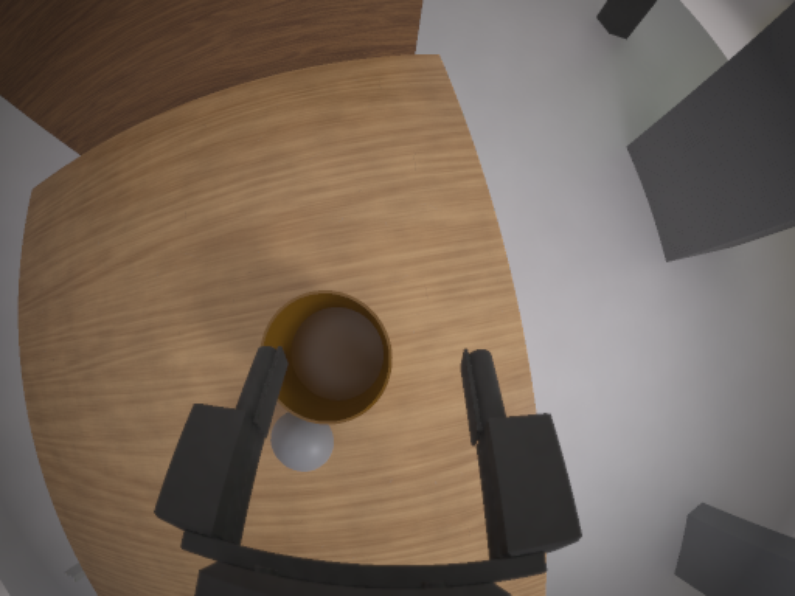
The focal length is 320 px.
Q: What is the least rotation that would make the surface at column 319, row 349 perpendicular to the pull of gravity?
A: About 0 deg.
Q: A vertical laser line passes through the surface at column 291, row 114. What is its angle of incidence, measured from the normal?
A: About 0 deg.
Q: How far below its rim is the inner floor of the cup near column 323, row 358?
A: About 7 cm.
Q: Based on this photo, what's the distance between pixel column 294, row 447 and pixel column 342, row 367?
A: About 9 cm.
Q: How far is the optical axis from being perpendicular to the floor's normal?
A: About 82 deg.
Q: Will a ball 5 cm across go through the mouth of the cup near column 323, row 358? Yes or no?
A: Yes.
